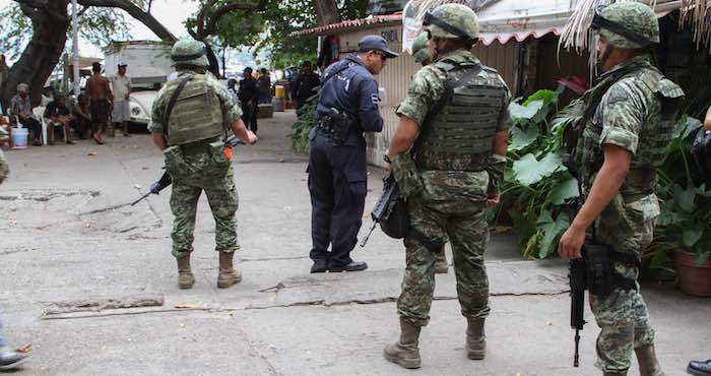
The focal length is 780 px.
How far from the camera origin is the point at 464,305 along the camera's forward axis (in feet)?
13.6

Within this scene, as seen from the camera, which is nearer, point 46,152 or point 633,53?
point 633,53

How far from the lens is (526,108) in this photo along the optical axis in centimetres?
671

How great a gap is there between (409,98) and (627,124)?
1082 mm

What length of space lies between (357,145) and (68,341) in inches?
94.0

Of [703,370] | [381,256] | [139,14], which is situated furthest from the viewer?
[139,14]

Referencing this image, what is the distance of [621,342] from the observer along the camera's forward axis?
334 cm

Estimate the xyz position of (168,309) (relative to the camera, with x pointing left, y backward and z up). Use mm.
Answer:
(1201, -4996, -778)

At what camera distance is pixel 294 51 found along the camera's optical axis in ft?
93.1

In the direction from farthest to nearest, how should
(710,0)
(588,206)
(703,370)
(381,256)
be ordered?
(381,256) → (710,0) → (703,370) → (588,206)

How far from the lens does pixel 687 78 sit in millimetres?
6086

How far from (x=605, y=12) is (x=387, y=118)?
27.8 feet

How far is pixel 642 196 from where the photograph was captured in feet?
11.1

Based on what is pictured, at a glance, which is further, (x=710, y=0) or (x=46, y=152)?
(x=46, y=152)

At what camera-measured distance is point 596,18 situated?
11.1ft

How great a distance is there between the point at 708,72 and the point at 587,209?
130 inches

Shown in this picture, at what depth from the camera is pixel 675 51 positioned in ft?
21.8

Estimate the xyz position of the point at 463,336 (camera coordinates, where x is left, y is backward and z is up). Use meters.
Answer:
(-0.63, -4.57, -0.87)

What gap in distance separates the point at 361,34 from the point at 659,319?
28.3 feet

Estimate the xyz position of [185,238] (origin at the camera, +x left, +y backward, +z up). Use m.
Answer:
(1.18, -5.43, -0.35)

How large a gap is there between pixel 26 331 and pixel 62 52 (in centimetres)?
1613

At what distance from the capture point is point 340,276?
572 centimetres
